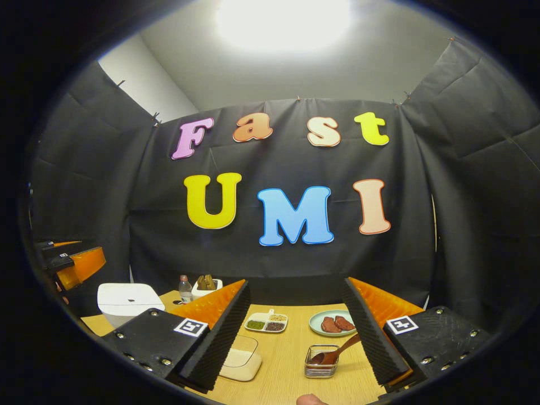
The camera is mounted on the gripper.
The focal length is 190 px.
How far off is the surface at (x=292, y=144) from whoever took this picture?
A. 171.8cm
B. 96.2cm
B
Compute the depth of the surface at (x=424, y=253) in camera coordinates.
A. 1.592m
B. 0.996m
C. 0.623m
C
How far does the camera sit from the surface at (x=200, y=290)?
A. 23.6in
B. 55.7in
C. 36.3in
A
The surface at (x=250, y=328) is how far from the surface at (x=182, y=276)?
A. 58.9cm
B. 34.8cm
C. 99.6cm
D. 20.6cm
B
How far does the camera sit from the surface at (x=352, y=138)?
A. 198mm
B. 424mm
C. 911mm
C
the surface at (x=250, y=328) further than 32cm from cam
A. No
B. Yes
B
